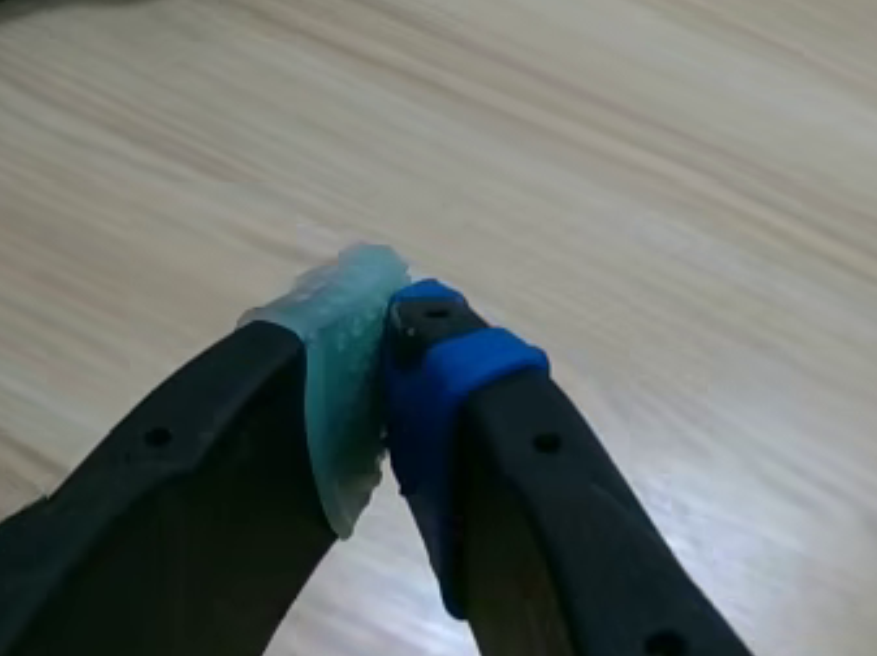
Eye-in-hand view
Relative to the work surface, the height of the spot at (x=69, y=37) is 0 millimetres.
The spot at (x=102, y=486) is 141 millimetres above the work surface.
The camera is 221 millimetres above the work surface.
